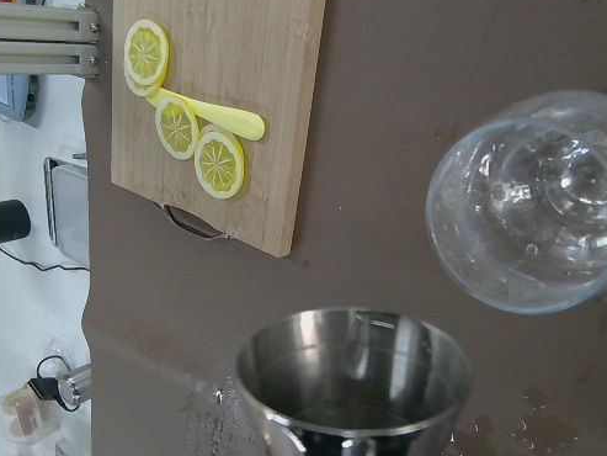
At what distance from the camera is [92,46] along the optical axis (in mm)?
591

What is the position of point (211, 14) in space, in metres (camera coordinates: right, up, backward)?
(-0.077, 0.177, -0.480)

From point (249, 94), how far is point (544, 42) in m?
0.227

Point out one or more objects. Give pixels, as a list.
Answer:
- glass bowl (555, 202)

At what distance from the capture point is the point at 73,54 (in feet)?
1.903

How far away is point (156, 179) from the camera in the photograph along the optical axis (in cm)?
56.8

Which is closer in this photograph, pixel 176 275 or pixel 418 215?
pixel 418 215

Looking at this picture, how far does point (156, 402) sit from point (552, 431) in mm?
463

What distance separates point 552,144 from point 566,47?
17.8 cm

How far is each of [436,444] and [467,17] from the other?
30.0 cm

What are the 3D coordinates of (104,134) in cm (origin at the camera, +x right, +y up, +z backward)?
(-21.9, 10.2, -63.2)

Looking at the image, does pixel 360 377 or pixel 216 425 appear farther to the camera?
pixel 216 425

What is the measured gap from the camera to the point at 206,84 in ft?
1.640

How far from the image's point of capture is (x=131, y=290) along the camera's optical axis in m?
0.669

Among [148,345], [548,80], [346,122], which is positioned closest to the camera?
[548,80]

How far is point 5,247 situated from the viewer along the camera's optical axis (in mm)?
1084

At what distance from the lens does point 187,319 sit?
616 mm

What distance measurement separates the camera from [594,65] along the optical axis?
0.332 metres
